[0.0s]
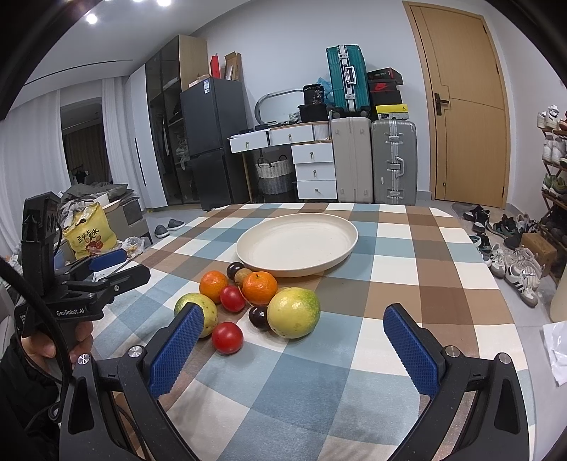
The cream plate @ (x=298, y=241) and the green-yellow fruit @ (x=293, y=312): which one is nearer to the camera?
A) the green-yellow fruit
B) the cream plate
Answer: A
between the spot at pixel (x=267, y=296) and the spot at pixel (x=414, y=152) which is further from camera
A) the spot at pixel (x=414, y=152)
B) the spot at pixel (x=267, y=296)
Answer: A
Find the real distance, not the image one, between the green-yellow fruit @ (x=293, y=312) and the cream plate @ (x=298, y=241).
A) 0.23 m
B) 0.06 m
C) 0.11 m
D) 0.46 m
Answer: A
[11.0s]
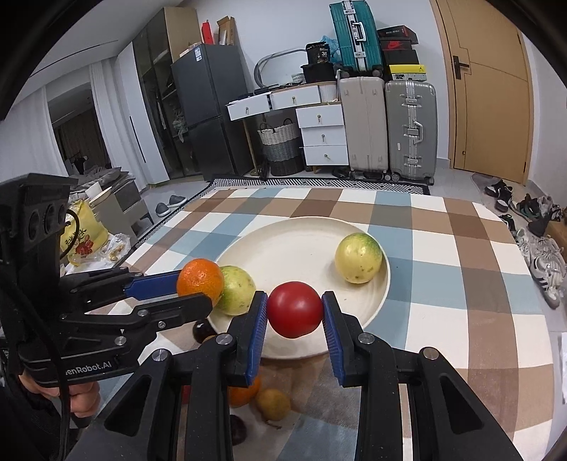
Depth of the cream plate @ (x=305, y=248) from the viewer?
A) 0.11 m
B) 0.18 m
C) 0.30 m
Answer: C
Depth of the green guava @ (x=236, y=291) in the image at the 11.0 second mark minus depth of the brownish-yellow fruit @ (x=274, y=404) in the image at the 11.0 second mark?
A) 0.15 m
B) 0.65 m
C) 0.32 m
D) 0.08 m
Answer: D
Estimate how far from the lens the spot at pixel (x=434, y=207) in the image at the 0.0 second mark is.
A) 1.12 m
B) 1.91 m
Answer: B
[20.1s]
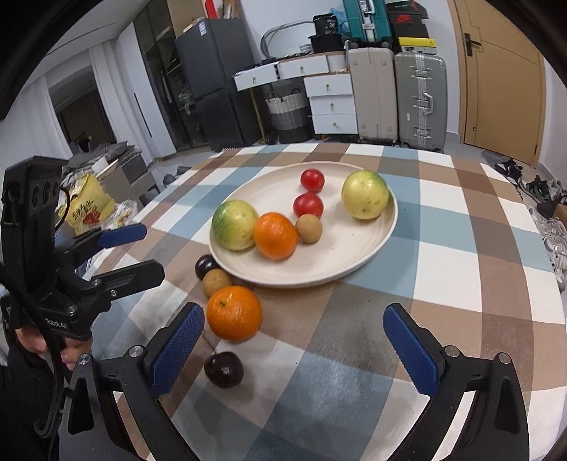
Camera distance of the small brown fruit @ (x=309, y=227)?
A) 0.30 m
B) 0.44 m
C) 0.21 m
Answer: C
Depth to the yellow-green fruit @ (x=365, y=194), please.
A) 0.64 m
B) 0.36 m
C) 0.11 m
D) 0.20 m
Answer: D
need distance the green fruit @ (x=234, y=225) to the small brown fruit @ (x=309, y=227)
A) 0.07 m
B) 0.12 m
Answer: A
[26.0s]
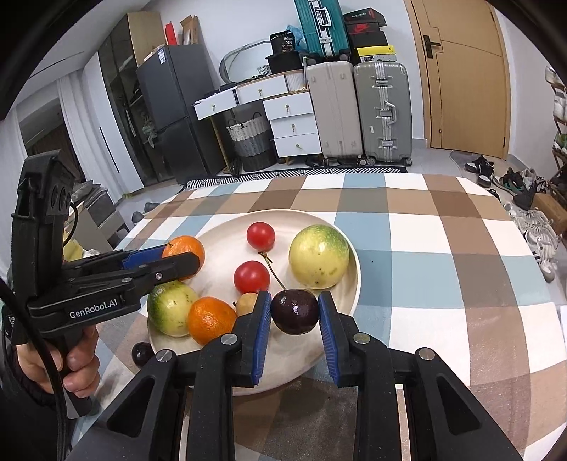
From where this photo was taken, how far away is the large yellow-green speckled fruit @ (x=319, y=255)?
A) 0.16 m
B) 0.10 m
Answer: A
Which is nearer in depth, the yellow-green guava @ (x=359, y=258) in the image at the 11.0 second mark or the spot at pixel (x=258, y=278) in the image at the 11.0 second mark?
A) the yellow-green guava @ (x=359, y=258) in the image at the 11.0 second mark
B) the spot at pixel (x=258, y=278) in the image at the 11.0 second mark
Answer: A
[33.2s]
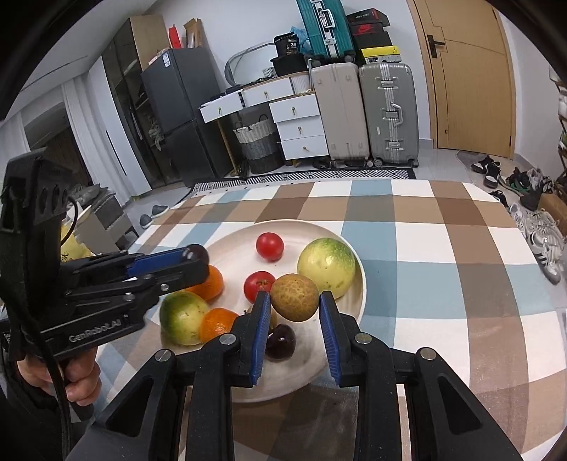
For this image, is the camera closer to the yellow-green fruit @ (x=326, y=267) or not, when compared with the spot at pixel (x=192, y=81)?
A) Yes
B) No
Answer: A
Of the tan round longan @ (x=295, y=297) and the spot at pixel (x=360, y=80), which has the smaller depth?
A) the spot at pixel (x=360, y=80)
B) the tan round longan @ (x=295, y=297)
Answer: B
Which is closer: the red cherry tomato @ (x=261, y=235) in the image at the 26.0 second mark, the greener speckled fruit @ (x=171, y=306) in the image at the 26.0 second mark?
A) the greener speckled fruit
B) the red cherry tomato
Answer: A
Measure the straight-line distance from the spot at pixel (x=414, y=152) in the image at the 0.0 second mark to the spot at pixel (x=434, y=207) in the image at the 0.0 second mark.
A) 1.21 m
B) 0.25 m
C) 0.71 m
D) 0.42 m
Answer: C
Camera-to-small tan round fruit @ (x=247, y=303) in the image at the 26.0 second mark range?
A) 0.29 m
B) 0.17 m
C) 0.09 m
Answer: B
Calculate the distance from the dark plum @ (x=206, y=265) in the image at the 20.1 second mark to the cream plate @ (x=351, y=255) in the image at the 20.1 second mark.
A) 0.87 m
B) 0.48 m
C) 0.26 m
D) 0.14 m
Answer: D
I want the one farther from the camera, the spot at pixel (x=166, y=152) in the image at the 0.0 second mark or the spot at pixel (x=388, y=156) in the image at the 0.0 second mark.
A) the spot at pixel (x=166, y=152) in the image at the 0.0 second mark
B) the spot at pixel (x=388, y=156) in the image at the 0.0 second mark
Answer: A
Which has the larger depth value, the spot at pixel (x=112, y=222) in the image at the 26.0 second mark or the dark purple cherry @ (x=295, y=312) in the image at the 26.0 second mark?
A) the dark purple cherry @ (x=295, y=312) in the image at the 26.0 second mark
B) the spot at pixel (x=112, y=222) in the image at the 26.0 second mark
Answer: B
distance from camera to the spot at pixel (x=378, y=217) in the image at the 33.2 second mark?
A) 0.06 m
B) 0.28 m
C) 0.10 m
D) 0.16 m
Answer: B
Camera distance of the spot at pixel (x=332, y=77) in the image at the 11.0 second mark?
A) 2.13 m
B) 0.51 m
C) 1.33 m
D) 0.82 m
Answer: C
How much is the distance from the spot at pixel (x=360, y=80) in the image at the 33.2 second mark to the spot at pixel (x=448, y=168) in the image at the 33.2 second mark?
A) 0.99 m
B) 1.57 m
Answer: A
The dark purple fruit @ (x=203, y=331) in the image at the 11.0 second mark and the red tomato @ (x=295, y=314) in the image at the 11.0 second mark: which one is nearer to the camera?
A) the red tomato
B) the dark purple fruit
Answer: A
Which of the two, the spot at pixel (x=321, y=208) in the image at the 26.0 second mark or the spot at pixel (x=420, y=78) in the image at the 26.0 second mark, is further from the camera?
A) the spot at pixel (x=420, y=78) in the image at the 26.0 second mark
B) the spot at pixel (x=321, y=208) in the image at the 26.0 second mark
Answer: A
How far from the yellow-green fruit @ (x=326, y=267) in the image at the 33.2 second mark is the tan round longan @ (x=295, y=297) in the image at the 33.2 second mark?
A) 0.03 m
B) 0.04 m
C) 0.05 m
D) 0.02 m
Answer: C
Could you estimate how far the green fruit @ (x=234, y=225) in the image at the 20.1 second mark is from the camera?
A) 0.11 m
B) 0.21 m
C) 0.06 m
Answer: B
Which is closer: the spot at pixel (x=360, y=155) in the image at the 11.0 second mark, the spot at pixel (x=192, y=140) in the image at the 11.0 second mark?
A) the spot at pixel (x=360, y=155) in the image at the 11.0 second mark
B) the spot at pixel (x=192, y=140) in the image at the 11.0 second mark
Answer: A
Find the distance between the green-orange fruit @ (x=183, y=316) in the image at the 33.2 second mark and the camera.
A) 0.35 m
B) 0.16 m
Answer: B
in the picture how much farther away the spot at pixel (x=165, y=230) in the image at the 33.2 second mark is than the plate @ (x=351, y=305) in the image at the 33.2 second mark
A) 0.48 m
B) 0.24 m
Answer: B
